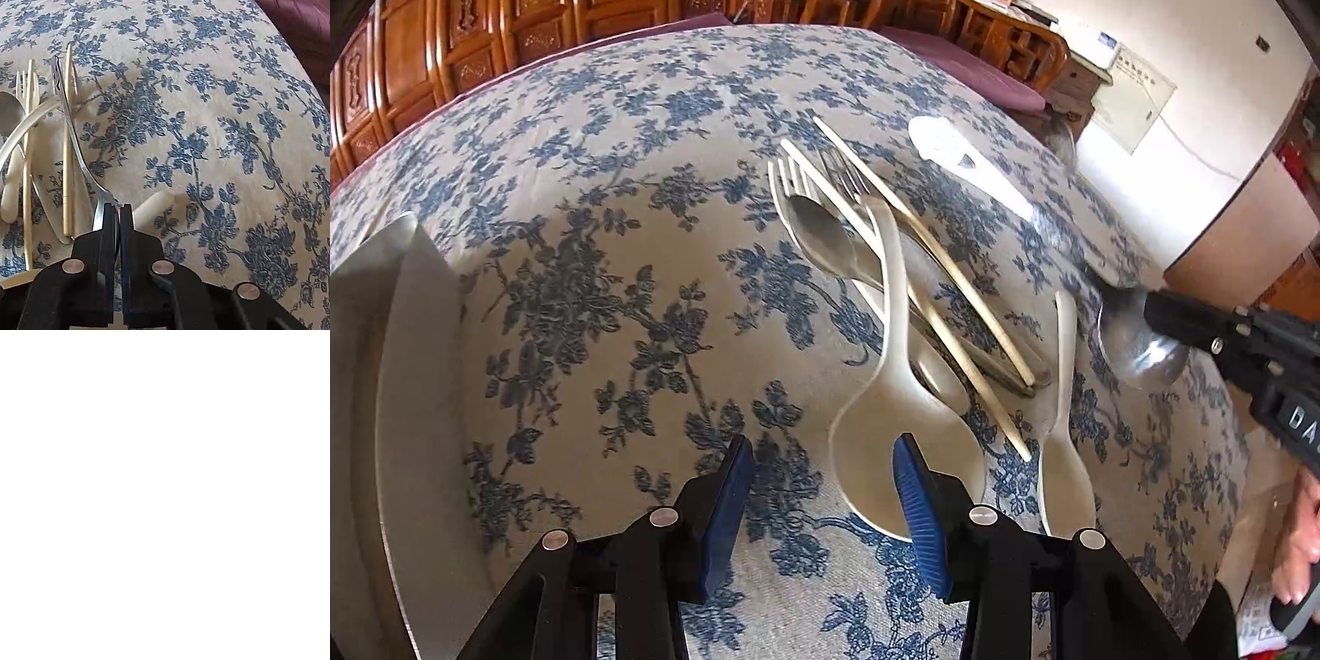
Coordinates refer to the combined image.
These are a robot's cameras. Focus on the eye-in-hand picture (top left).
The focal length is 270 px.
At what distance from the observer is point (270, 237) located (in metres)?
0.197

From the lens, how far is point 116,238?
0.339ft

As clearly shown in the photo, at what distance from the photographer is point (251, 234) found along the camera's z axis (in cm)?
19.6

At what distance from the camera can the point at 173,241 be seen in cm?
18.7

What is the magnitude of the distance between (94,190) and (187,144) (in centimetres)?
8.8

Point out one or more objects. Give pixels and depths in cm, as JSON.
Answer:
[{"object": "blue floral cloth", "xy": [163, 46], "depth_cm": 30.9}, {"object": "metal spoon", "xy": [74, 134], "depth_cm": 21.1}, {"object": "purple-cushioned bench", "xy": [318, 19], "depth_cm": 65.5}]

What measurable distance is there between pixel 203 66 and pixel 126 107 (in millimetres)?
110

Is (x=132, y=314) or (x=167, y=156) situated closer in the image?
(x=132, y=314)

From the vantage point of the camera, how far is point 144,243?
0.321 feet

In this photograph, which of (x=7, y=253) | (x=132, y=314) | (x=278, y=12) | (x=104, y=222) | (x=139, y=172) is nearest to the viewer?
(x=132, y=314)

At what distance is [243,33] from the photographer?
35.3 cm

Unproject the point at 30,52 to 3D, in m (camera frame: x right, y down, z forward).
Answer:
(-0.160, -0.137, 0.281)

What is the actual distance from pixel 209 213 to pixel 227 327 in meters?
0.131

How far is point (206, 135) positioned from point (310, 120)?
5.21 inches

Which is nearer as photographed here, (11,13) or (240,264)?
(240,264)

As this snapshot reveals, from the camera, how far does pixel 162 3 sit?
377 mm

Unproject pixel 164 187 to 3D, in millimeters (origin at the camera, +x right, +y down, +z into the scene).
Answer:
(0, 17, 209)

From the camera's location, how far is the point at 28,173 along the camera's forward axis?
0.620 ft
